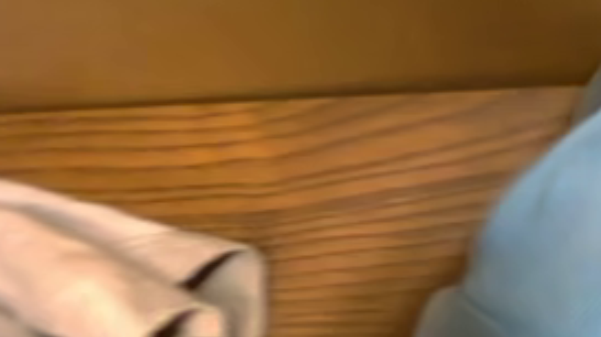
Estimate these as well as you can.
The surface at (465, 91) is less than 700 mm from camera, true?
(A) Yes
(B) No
(A) Yes
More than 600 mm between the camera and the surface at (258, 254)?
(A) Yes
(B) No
(B) No
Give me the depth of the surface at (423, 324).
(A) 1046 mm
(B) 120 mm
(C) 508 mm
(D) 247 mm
(D) 247 mm
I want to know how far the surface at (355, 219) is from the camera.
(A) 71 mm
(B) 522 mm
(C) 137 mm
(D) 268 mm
(D) 268 mm
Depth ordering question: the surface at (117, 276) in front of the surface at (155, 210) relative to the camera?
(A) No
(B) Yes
(B) Yes
